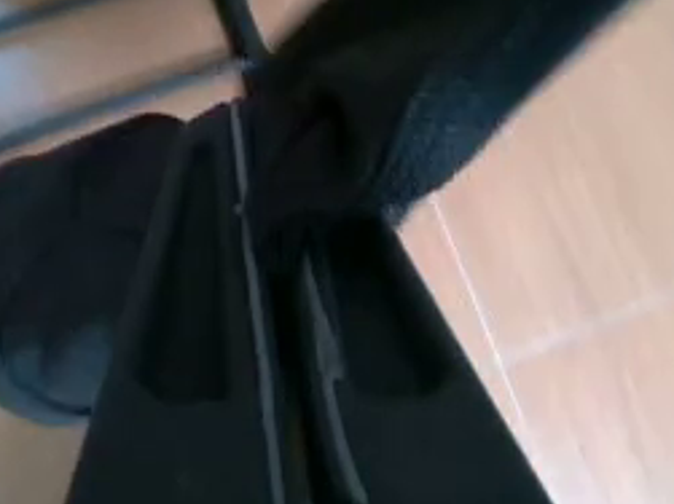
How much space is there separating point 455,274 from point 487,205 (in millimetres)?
115

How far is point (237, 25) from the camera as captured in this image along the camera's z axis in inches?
48.42

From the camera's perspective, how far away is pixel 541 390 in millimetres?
1300

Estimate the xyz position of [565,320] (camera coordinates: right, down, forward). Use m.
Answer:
(0.312, 0.092, 1.324)

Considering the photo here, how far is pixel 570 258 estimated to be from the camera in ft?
4.40

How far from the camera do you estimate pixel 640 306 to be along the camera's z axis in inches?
53.35

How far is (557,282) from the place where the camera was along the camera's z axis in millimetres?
1329

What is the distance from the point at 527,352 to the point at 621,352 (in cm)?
13.8

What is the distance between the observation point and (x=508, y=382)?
128.9cm

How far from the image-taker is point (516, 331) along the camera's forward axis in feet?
4.28

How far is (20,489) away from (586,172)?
910mm

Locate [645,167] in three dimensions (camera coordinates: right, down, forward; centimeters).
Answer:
(44.8, -13.0, 139.2)

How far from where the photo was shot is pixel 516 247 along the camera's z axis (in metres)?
1.32

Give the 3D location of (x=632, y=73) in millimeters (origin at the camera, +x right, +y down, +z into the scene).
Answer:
(440, -275, 1410)

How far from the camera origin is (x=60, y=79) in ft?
3.89
